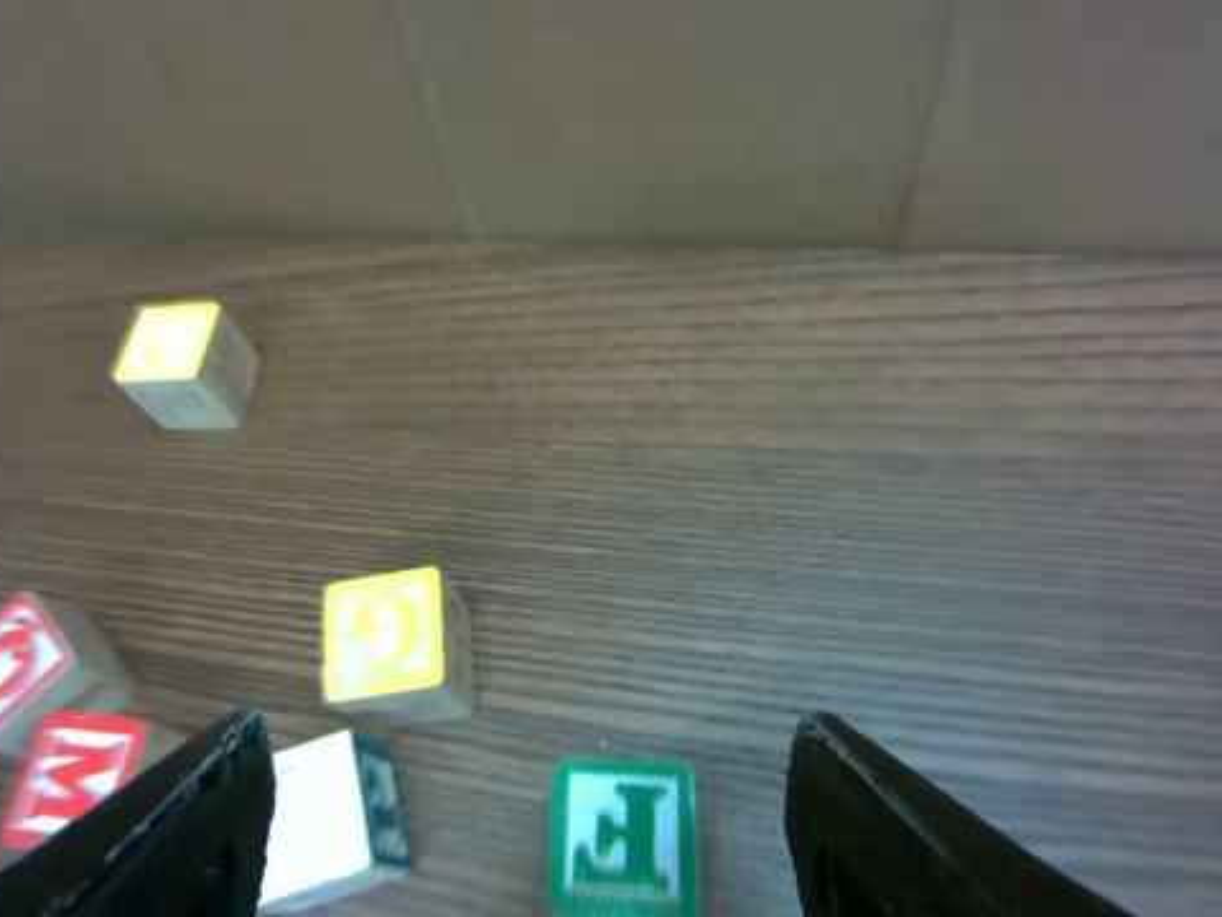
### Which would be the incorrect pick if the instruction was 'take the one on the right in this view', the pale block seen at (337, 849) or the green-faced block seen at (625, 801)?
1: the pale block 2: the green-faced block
1

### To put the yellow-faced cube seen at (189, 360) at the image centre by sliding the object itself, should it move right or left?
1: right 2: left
1

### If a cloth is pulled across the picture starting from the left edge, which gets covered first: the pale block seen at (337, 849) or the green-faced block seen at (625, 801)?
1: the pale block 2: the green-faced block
1

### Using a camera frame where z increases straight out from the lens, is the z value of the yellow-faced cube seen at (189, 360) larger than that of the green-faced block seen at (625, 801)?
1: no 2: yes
2

